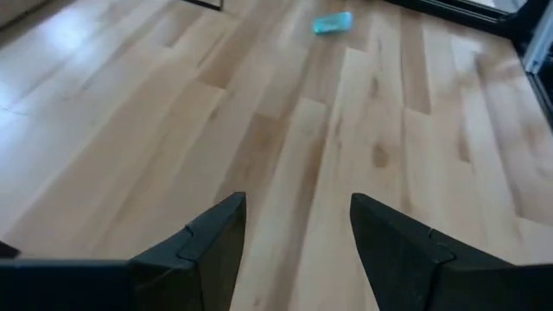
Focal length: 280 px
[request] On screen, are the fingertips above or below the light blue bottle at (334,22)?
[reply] below
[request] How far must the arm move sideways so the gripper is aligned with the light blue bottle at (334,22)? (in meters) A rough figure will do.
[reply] 0.08 m to the right
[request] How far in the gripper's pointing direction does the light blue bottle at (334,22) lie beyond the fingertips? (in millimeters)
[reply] approximately 399 mm
